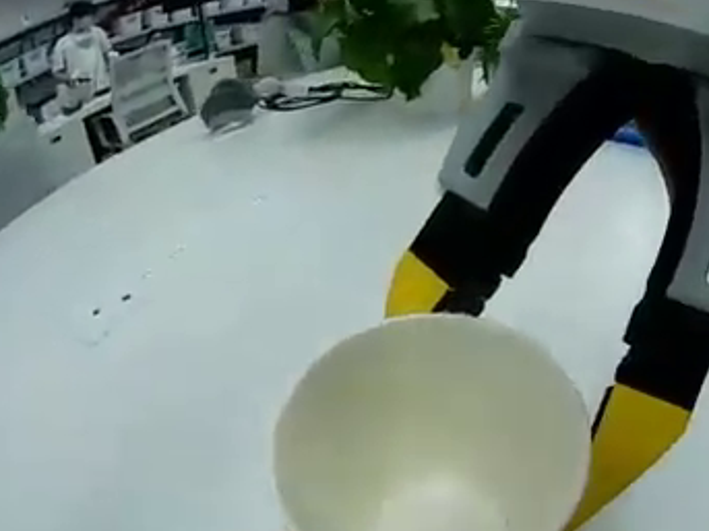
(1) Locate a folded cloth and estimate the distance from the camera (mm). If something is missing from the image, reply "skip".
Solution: skip
